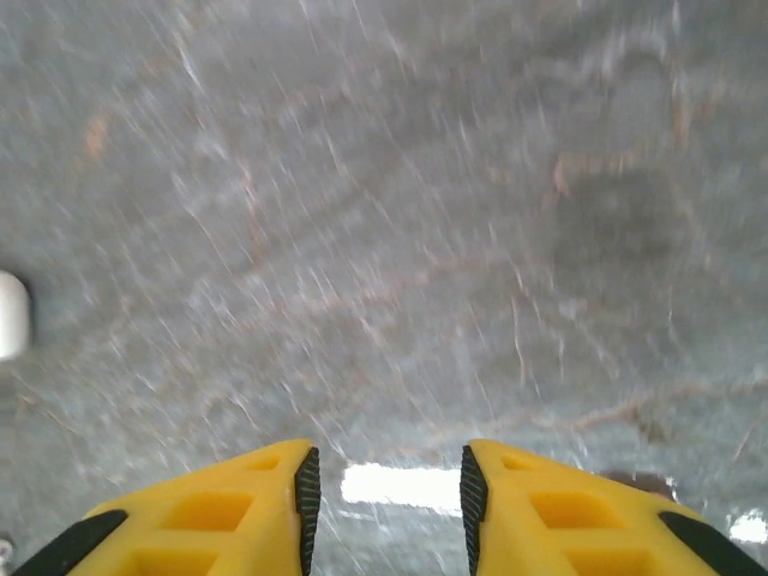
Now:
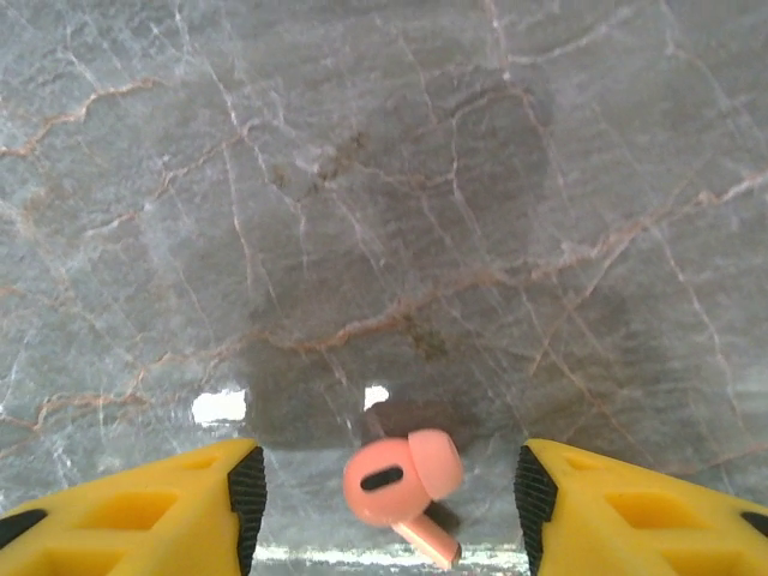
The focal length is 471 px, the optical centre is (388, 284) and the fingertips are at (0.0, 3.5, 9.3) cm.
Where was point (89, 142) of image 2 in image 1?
[427, 294]
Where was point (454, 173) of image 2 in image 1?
[669, 320]
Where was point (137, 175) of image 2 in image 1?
[454, 313]
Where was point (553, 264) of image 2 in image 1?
[749, 382]
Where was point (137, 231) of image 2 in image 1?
[450, 346]
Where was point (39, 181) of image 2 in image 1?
[394, 315]
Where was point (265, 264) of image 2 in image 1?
[534, 371]
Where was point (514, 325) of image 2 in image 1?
[718, 423]
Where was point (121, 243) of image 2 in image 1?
[438, 353]
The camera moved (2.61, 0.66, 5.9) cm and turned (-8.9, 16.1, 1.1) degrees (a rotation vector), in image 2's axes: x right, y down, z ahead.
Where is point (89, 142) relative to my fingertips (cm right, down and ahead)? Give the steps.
In image 1: (427, 294)
Lens distortion: small
With the camera's turn undone = (427, 294) rotated by (8.9, -16.1, -1.1) degrees = (292, 220)
Shift in x = 292 - 89 = 203 px
Pixels from centre = 292 - 388 = -96 px
Depth = (focal length * move right - pixels from centre * move ahead) / shift = (471 * 2.61 - (-96) * 5.9) / 203 = (1229.31 - (-566.4)) / 203 = 1795.71 / 203 = 8.8 cm
Right of the camera = (x - centre x) * depth / focal length = (89 - 388) * 8.8 / 471 = -5.6 cm
Down from the camera = (y - centre y) * depth / focal length = (142 - 284) * 8.8 / 471 = -2.7 cm
Offset = (right, down, depth) - fingertips = (-5.6, -2.7, 8.8) - (0.0, 3.5, 9.3) = (-5.6, -6.2, -0.5) cm
Is that point where the fingertips would close? no
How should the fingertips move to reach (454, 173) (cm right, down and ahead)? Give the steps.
In image 1: (669, 320)
Lens distortion: small
With the camera's turn undone = (669, 320) rotated by (8.9, -16.1, -1.1) degrees = (512, 243)
Shift in y = 243 - 173 = 70 px
Pixels from centre = 243 - 284 = -41 px
Depth = (focal length * move down - pixels from centre * move ahead) / shift = (471 * 0.66 - (-41) * 5.9) / 70 = (310.86 - (-241.9)) / 70 = 552.76 / 70 = 7.9 cm
Right of the camera = (x - centre x) * depth / focal length = (454 - 388) * 7.9 / 471 = 1.1 cm
Down from the camera = (y - centre y) * depth / focal length = (173 - 284) * 7.9 / 471 = -1.9 cm
Offset = (right, down, depth) - fingertips = (1.1, -1.9, 7.9) - (0.0, 3.5, 9.3) = (1.1, -5.4, -1.4) cm
Is that point where the fingertips would close? no
